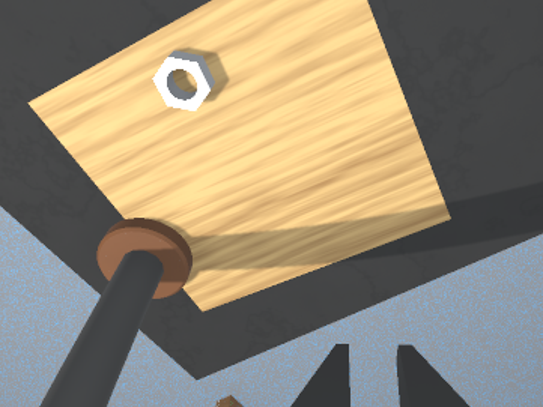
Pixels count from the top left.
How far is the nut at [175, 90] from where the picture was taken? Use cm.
approx. 42.6 centimetres
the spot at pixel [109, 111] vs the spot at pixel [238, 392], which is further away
the spot at pixel [238, 392]
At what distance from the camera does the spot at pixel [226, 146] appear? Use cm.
approx. 45.6 centimetres
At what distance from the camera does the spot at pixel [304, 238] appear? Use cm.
approx. 49.6 centimetres
